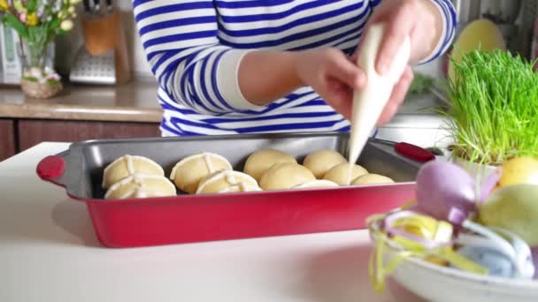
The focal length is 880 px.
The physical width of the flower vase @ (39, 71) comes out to 6.9 cm.
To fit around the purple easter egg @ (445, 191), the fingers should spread 5.0 cm.
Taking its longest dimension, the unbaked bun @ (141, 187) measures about 6.9 cm.
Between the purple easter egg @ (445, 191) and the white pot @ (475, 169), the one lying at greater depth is the white pot.
